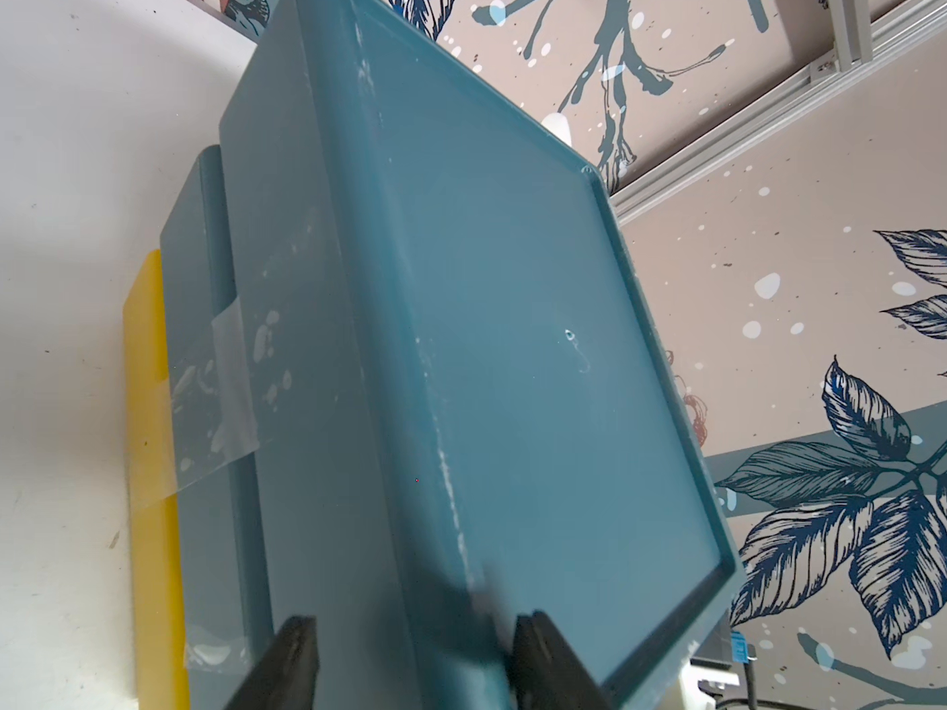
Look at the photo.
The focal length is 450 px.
Could you estimate how far the yellow strip located at <166, 698> is from the fingertips of the gripper in cm? Roughly is fine. 16
